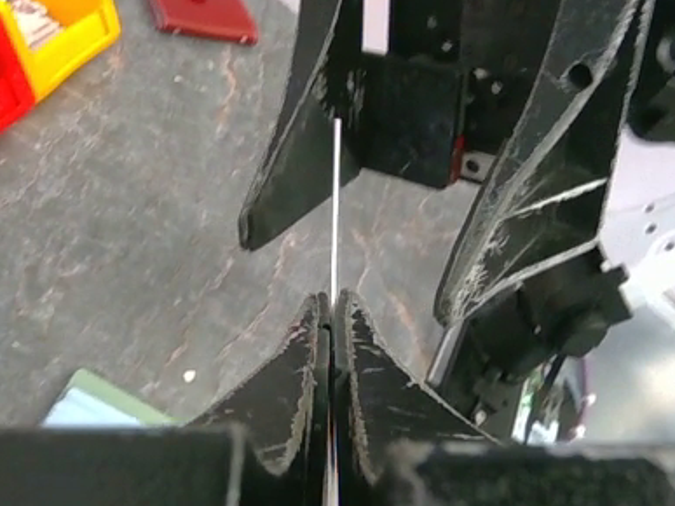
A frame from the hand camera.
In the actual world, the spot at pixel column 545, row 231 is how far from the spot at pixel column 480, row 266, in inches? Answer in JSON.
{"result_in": 2.0}

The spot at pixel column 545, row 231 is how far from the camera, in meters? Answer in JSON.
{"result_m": 0.234}

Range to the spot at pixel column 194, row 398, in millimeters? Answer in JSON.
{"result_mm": 440}

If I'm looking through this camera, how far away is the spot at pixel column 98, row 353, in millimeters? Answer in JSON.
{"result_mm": 422}

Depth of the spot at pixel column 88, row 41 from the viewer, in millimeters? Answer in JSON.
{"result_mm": 520}

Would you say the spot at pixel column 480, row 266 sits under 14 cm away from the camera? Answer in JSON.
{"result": false}

